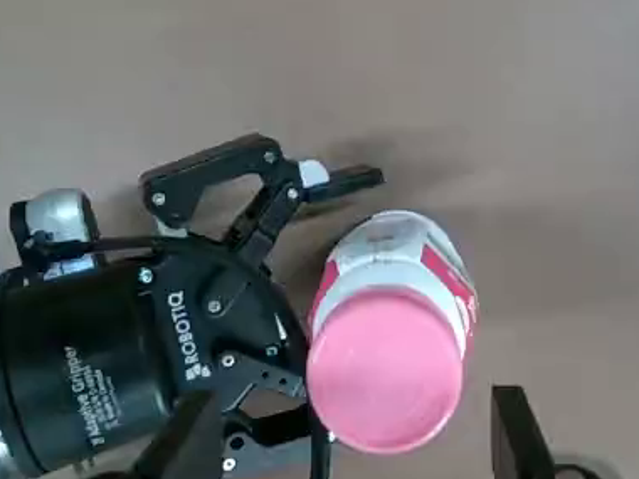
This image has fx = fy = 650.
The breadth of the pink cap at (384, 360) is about 4 centimeters.
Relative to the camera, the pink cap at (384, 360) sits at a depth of 16 centimeters.
